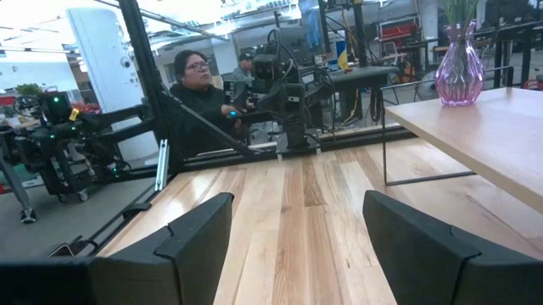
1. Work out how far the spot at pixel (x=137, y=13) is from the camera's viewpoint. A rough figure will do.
Looks like 69 cm.
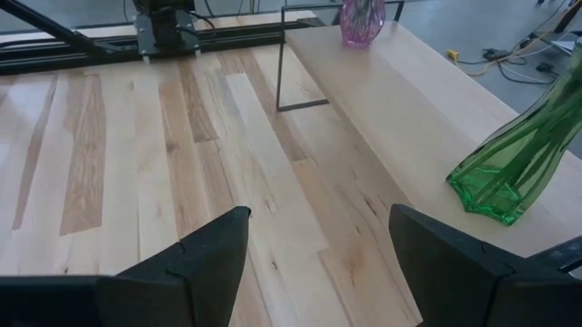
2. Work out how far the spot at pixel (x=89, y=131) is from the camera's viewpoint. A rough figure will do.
Looks like 47 cm.
